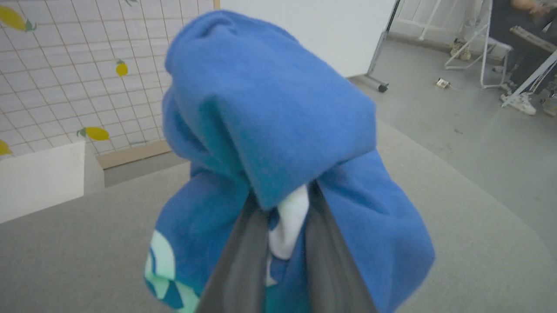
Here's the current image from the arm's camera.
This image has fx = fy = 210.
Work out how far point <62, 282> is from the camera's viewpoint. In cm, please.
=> 21.1 cm
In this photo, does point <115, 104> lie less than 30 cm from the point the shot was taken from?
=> nope
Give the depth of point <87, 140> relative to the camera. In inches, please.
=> 26.3 in
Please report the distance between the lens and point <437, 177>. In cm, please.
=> 45.9 cm
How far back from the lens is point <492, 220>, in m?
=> 0.387 m
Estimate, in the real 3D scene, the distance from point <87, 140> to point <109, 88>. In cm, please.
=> 20.1 cm
